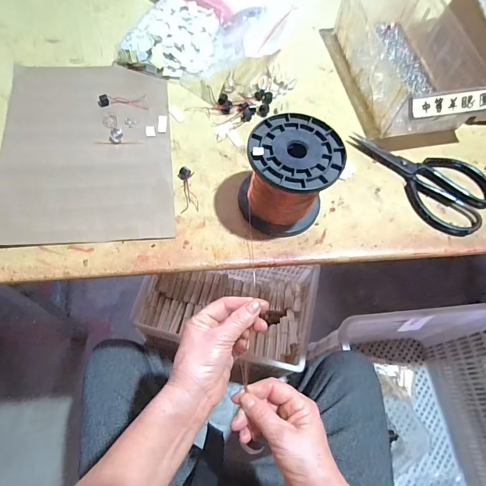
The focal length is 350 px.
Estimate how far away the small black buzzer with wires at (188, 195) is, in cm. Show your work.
Edge pixels: (181, 166), (188, 208)
Physical span ≈ 5.0 cm
Span in the image = √((188 - 181)² + (208 - 166)²) = 43 px
Distance = focal length × physical span / span in the image = 350 × 5.0 / 43 = 40.7 cm
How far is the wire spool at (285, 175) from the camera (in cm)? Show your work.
Edge pixels: (289, 112), (289, 236)
Physical span ≈ 13.5 cm
Span in the image = 236 - 112 = 124 px
Distance = focal length × physical span / span in the image = 350 × 13.5 / 124 = 38.1 cm
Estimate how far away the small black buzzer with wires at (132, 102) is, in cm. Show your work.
Edge pixels: (97, 100), (147, 103)
Physical span ≈ 6.6 cm
Span in the image = √((147 - 97)² + (103 - 100)²) = 50 px
Distance = focal length × physical span / span in the image = 350 × 6.6 / 50 = 46.2 cm
